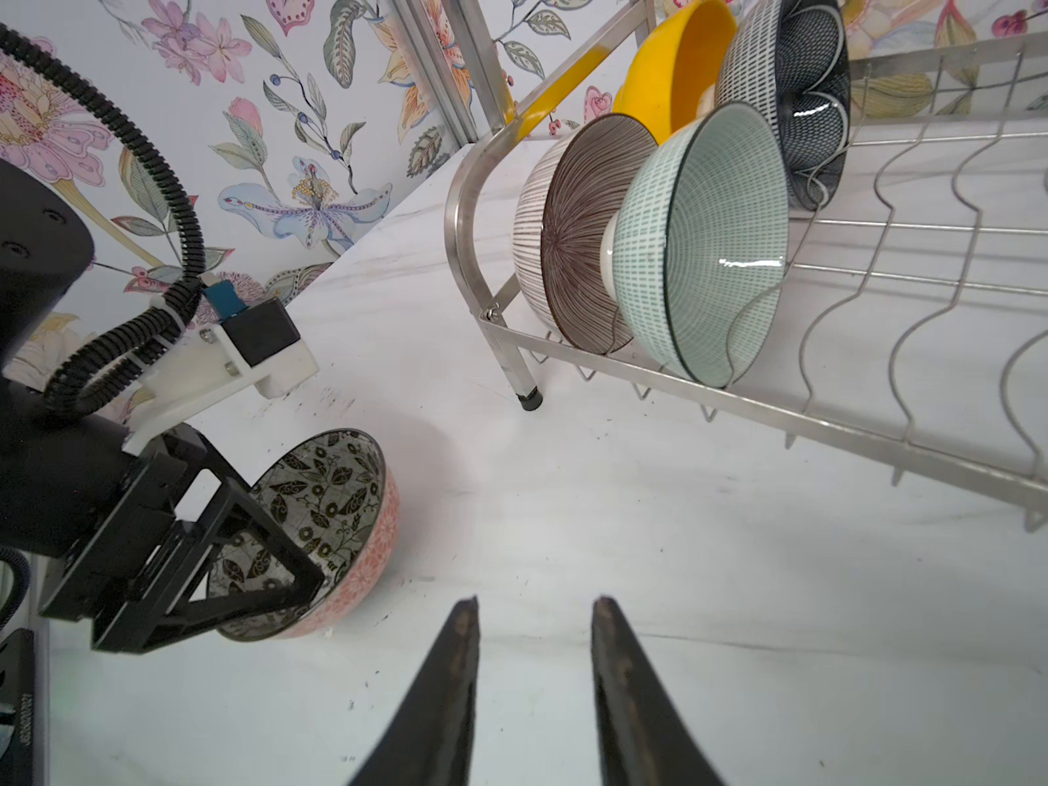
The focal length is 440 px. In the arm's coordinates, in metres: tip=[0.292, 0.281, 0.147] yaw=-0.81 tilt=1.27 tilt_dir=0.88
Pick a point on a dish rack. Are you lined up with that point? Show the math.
Dish rack: at (1010, 329)
Spot straight below the gripper: (641, 727)
Error right in the image ≈ 0.219 m
Error up in the image ≈ 0.142 m
Image right, in the arm's axes = (cos(yaw), sin(yaw)) = (cos(-0.81), sin(-0.81)) = (0.689, -0.724)
Image up, in the arm's axes = (-sin(yaw), cos(yaw)) = (0.724, 0.689)
Move = error right × image right + error up × image up = 0.219 × (0.689, -0.724) + 0.142 × (0.724, 0.689) = (0.254, -0.061) m
Goal = tip + move = (0.292, 0.281) + (0.254, -0.061) = (0.546, 0.220) m
Length of the move = √(0.254² + (-0.061)²) = 0.261 m
Lined up (within 0.02 m)? 0.261 ≥ 0.02, so no
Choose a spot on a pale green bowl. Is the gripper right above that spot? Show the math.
Pale green bowl: at (700, 224)
Spot straight below the gripper: (641, 727)
Error right in the image ≈ 0.083 m
Error up in the image ≈ 0.185 m
Image right, in the arm's axes = (cos(yaw), sin(yaw)) = (cos(-0.81), sin(-0.81)) = (0.689, -0.724)
Image up, in the arm's axes = (-sin(yaw), cos(yaw)) = (0.724, 0.689)
Move = error right × image right + error up × image up = 0.083 × (0.689, -0.724) + 0.185 × (0.724, 0.689) = (0.191, 0.067) m
Goal = tip + move = (0.292, 0.281) + (0.191, 0.067) = (0.483, 0.348) m
Length of the move = √(0.191² + 0.067²) = 0.202 m
Lined up (within 0.02 m)? 0.202 ≥ 0.02, so no
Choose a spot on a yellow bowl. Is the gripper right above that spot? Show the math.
Yellow bowl: at (674, 69)
Spot straight below the gripper: (641, 727)
Error right in the image ≈ 0.091 m
Error up in the image ≈ 0.248 m
Image right, in the arm's axes = (cos(yaw), sin(yaw)) = (cos(-0.81), sin(-0.81)) = (0.689, -0.724)
Image up, in the arm's axes = (-sin(yaw), cos(yaw)) = (0.724, 0.689)
Move = error right × image right + error up × image up = 0.091 × (0.689, -0.724) + 0.248 × (0.724, 0.689) = (0.242, 0.105) m
Goal = tip + move = (0.292, 0.281) + (0.242, 0.105) = (0.534, 0.386) m
Length of the move = √(0.242² + 0.105²) = 0.264 m
Lined up (within 0.02 m)? 0.264 ≥ 0.02, so no
